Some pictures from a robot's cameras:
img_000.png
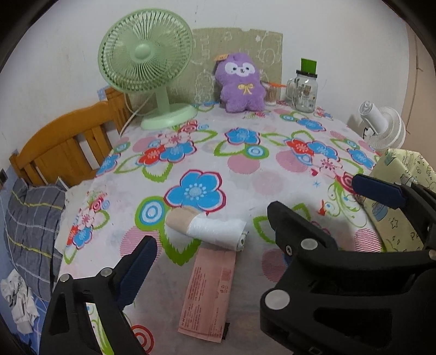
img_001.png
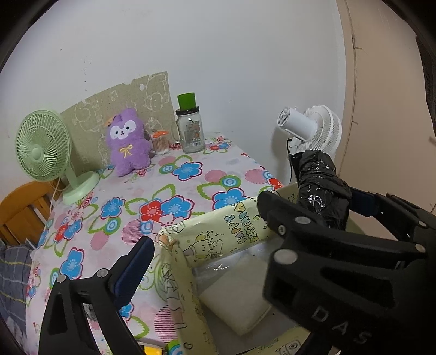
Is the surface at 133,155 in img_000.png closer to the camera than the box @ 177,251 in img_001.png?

no

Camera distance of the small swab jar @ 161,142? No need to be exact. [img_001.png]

21 inches

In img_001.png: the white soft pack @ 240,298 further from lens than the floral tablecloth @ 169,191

no

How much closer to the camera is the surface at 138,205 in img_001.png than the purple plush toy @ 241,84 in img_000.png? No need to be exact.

2 inches

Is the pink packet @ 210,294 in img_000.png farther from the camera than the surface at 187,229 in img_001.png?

no

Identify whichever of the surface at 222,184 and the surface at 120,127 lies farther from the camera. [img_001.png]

the surface at 120,127

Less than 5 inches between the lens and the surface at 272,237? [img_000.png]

no

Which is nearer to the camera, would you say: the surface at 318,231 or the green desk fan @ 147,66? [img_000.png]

the surface at 318,231

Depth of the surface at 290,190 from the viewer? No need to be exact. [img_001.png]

8 inches

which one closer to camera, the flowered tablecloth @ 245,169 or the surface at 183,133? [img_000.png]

the flowered tablecloth @ 245,169

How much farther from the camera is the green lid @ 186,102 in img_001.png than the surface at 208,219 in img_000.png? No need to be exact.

10 inches

